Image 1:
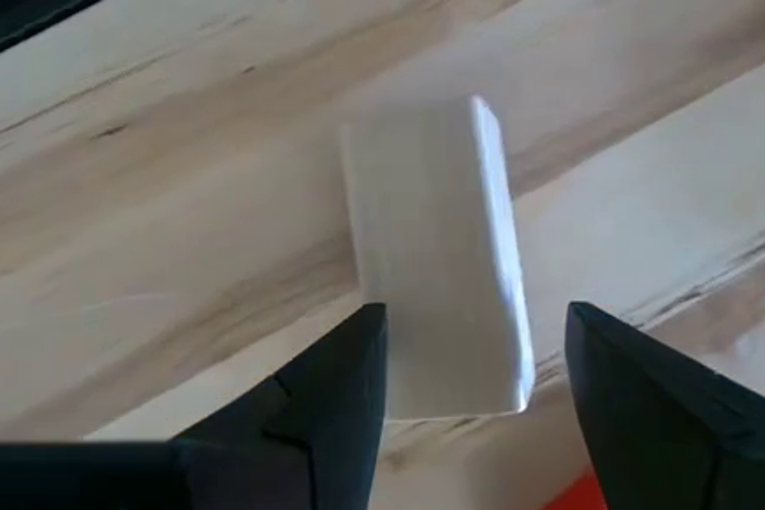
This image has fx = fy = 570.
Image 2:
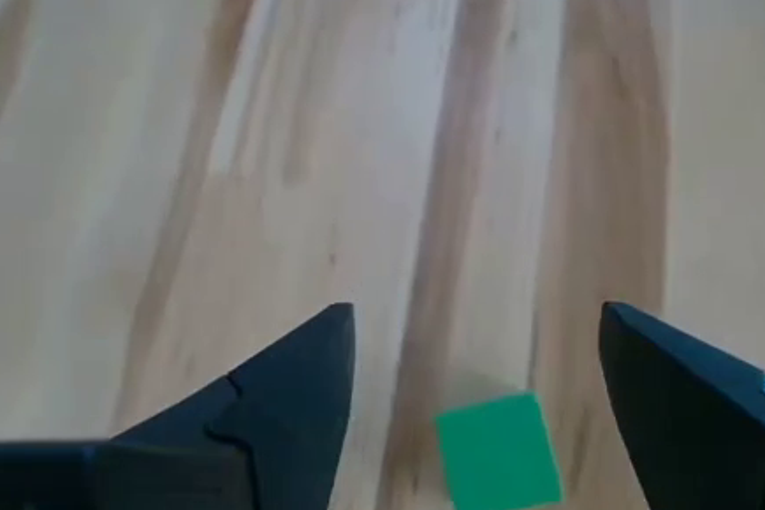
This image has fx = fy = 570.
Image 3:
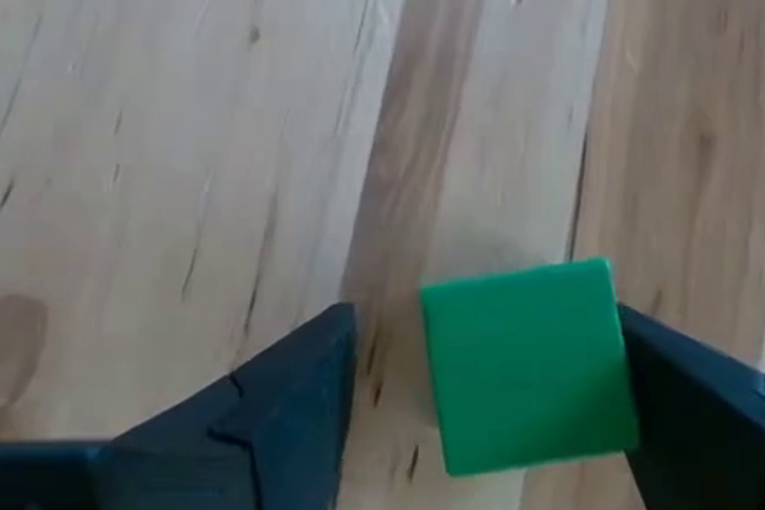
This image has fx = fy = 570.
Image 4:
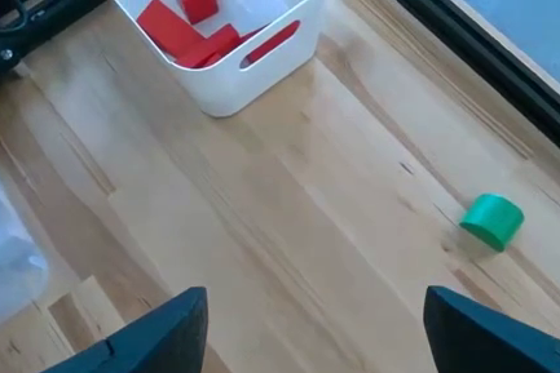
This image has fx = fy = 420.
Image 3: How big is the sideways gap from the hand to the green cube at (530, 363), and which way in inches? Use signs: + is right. +0.2
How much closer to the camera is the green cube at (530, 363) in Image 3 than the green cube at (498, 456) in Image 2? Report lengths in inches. 2.8
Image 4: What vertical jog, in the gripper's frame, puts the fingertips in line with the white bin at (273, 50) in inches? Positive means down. -2.9
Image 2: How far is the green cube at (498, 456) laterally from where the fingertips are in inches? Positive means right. +0.3
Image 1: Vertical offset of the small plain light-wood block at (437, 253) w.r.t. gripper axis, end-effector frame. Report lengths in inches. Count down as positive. -0.4
